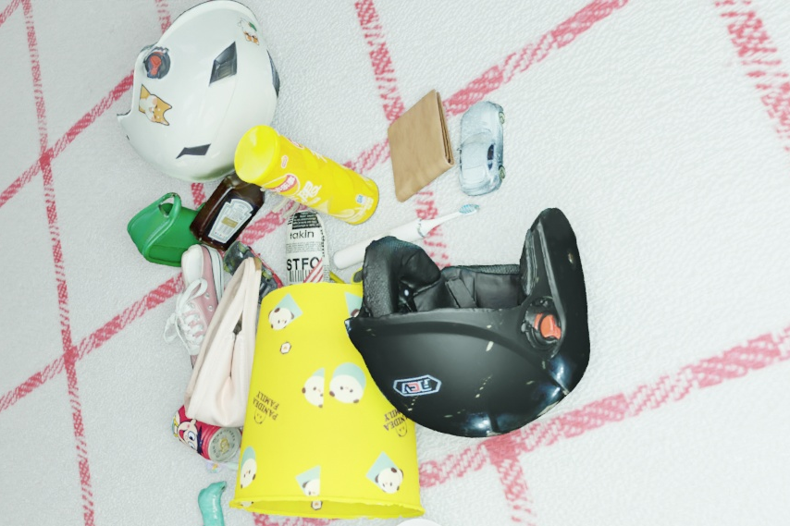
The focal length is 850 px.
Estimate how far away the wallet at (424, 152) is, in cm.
110.0
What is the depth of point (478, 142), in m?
1.02
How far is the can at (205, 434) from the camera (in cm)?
126.1
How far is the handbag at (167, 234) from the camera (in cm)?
133.2
